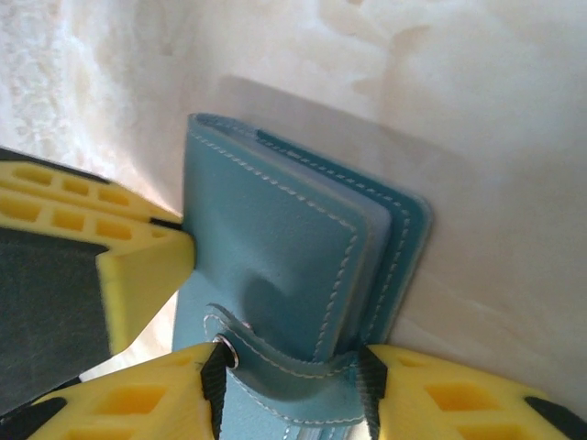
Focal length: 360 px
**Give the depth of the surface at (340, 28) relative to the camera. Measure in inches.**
The depth is 3.3 inches.

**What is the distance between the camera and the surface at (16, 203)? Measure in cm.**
It's 9.4 centimetres away.

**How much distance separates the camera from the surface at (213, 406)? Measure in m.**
Estimated at 0.083 metres.

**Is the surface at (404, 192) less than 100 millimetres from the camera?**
Yes

